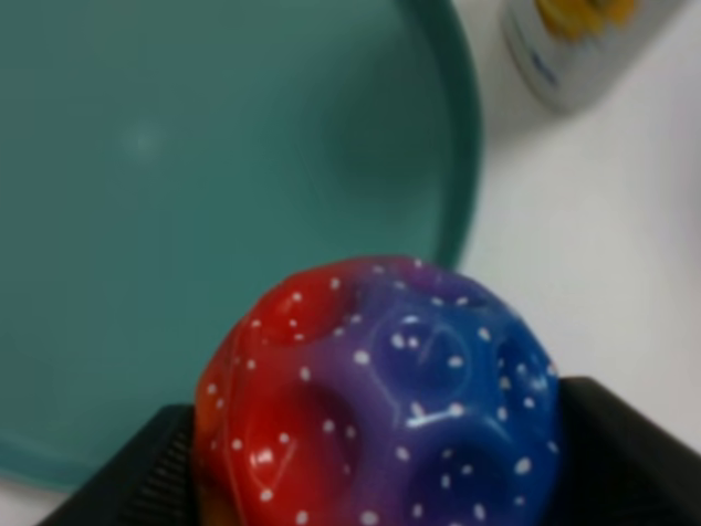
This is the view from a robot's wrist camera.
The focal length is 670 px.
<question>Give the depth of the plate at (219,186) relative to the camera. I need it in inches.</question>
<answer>8.8 in</answer>
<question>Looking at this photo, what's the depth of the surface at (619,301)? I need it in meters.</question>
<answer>0.225 m</answer>
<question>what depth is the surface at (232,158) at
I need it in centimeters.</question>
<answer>22.6 cm</answer>
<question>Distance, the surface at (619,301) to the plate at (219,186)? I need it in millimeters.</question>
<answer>138 mm</answer>
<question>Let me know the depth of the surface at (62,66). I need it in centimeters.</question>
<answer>22.5 cm</answer>
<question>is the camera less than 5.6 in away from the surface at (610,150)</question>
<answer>No</answer>
